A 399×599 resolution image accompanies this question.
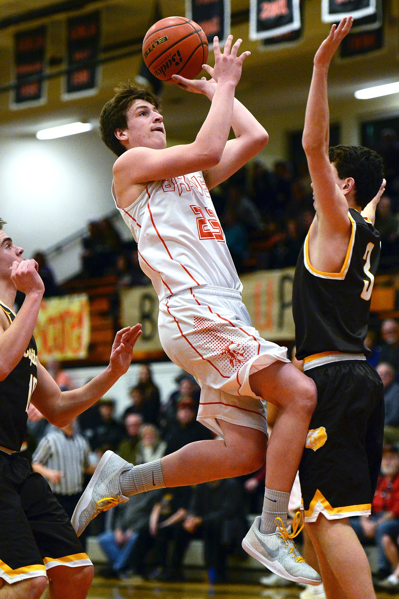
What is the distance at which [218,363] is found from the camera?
256 inches

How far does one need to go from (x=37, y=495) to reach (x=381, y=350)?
37.2 feet

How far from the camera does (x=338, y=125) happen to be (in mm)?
30047

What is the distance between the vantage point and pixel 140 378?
71.5 feet

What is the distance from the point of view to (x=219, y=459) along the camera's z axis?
258 inches

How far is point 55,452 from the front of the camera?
14.1m

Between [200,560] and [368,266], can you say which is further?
[200,560]

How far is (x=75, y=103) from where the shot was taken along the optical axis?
28937 millimetres

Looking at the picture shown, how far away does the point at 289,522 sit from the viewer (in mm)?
8922

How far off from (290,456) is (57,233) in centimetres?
2617

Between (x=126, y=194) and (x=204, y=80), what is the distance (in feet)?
2.59

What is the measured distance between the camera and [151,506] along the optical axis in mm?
18172

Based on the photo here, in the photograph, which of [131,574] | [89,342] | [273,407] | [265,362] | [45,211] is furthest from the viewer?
[45,211]

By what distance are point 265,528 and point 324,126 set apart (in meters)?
1.74

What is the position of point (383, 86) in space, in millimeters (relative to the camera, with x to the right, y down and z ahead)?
(3359, -3876, 27016)

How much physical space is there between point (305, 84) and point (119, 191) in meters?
21.3

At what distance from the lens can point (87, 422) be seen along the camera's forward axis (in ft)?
74.0

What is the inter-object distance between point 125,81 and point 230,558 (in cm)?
1090

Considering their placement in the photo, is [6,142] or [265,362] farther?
[6,142]

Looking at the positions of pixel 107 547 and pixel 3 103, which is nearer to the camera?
pixel 107 547

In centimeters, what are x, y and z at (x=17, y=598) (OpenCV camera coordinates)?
(-73, 120, 596)

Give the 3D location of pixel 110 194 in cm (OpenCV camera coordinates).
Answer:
(-199, -234, 3306)

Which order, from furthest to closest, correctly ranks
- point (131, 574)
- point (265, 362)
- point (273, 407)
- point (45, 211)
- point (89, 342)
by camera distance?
1. point (45, 211)
2. point (89, 342)
3. point (131, 574)
4. point (273, 407)
5. point (265, 362)
